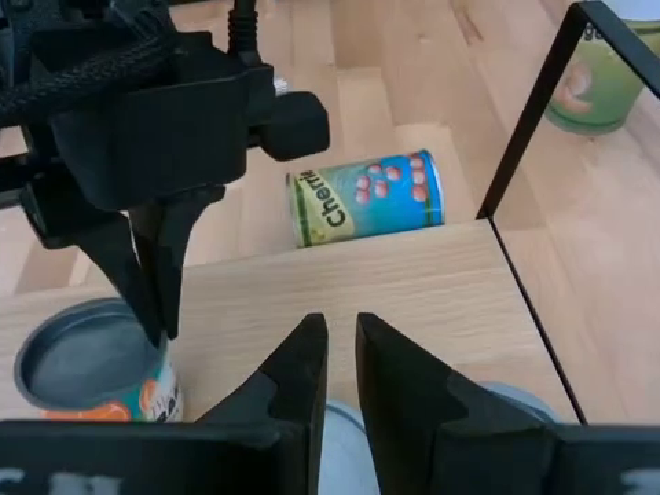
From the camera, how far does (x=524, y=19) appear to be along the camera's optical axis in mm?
506

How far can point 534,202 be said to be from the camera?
35.6 cm

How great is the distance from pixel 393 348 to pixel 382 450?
19 mm

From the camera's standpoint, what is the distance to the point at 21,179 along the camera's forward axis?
151 mm

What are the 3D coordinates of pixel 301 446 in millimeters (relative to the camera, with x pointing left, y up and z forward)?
(3, -22, 49)

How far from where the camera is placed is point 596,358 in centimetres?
28.0

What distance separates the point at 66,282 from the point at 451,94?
388mm

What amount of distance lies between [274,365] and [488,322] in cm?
20.2

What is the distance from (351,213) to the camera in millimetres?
290

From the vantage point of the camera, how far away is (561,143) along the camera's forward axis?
391 mm

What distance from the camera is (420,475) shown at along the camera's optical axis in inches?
2.57

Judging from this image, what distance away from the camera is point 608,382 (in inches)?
10.68

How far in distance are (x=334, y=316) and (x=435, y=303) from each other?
0.192ft

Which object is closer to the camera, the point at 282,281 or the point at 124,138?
the point at 124,138

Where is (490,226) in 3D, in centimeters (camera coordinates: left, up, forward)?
(-10.1, 1.3, 29.2)

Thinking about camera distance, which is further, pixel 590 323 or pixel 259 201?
pixel 259 201

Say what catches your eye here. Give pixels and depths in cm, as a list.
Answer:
- blue-and-yellow can [363,197]: 29.0 cm

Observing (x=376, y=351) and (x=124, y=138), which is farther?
(x=124, y=138)
